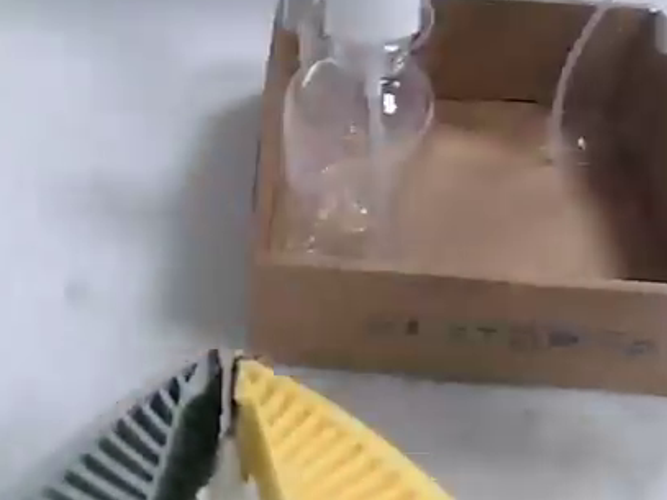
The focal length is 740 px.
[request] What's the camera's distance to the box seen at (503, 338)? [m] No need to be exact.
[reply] approx. 0.23 m
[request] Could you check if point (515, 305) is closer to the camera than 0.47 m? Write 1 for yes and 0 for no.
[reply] 1
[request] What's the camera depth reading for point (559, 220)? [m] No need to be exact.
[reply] approx. 0.30 m
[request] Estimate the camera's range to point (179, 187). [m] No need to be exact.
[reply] approx. 0.29 m
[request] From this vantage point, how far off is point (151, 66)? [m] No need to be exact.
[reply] approx. 0.34 m
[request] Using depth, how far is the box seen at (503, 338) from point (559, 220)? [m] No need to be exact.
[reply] approx. 0.09 m
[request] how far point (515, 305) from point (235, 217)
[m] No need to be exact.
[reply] approx. 0.11 m
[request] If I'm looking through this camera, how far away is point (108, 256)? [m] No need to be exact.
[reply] approx. 0.27 m
